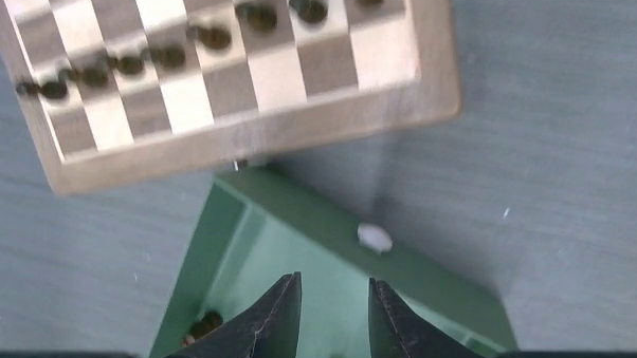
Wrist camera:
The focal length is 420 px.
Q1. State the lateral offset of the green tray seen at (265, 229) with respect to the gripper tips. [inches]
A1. left by 2.0

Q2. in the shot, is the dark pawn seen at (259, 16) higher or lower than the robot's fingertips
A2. higher

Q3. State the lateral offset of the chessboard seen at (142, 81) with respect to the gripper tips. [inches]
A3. left by 4.8

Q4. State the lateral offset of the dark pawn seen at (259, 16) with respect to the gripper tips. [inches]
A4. left by 1.6

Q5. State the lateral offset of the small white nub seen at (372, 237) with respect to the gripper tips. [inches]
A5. right by 0.8

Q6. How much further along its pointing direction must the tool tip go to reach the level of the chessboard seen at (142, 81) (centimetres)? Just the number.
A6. 15.5

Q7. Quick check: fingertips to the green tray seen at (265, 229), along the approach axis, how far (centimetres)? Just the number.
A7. 10.7

